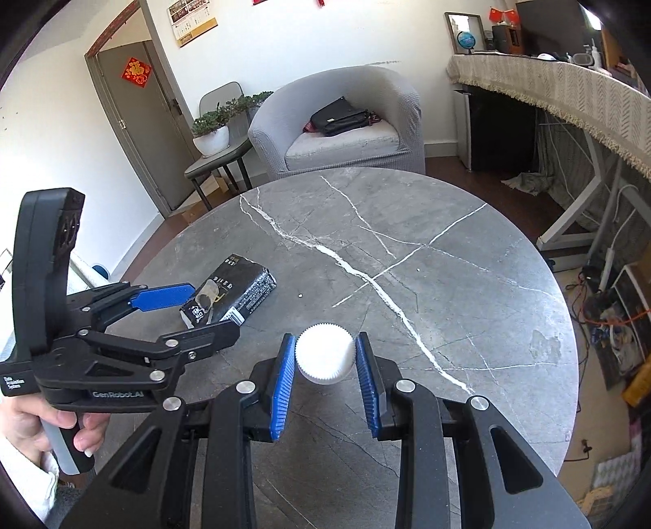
(1) What's the distance between point 198,429 and point 303,76?
A. 1626mm
B. 944mm
Solution: A
(2) Estimate the distance from the camera to point 405,222.
A. 214mm
B. 105mm
Solution: A
(3) How far does point 198,429 lie from the point of view of this shot?
A. 176mm
B. 124mm
C. 61mm
D. 87mm
Solution: C
(4) Guess how far point 408,361 is from the lens.
A. 131mm
B. 92mm
Solution: A
